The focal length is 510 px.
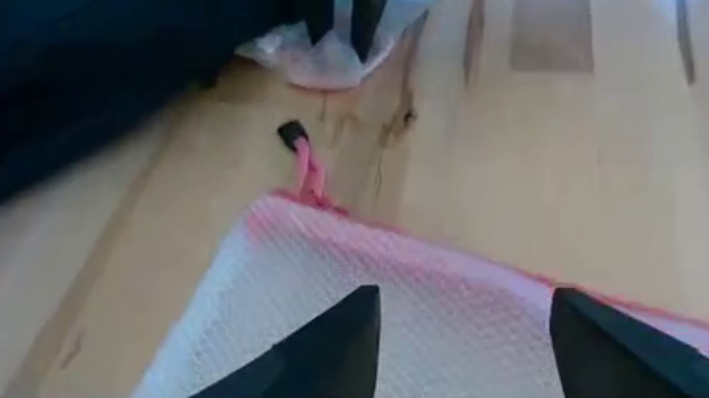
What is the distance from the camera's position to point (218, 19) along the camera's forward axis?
287 millimetres

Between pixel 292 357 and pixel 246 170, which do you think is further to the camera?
pixel 246 170

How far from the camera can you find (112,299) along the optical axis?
25.0 cm

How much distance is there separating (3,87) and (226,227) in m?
0.123

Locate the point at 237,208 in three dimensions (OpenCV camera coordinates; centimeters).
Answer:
(-5.9, 0.5, 26.9)

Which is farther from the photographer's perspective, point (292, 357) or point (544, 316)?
point (544, 316)

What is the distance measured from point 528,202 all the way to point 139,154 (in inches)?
8.56

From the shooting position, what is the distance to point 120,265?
262mm

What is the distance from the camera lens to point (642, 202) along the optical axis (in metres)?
0.220

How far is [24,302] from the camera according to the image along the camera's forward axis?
10.23 inches

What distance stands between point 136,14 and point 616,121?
246 mm

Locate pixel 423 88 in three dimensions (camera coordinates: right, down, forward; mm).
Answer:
(40, -63, 294)

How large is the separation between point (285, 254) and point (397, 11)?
17.9 cm

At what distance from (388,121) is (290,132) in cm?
5.4

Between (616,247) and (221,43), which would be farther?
(221,43)

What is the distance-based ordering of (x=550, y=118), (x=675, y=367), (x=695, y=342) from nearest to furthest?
(x=675, y=367), (x=695, y=342), (x=550, y=118)

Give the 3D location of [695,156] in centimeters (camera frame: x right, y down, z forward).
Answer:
(16.4, -2.1, 22.9)

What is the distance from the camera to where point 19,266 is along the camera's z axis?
274mm

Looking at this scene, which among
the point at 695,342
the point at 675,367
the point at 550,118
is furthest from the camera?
the point at 550,118

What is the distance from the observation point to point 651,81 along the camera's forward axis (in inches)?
10.35

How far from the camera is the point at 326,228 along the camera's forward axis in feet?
0.783

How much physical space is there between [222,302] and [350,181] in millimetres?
84

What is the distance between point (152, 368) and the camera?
0.731 ft
